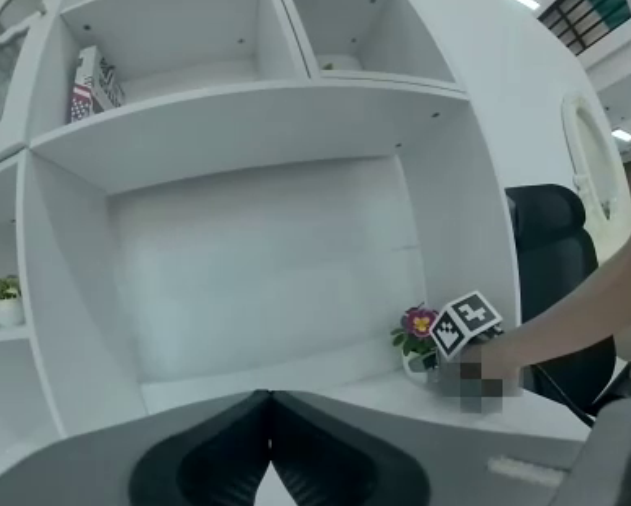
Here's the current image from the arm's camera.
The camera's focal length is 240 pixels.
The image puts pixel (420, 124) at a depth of 45.0 centimeters.
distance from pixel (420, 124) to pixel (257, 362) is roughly 59.1 centimeters
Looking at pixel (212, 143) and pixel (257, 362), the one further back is pixel (257, 362).
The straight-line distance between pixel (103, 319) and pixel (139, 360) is 16.6 centimeters.
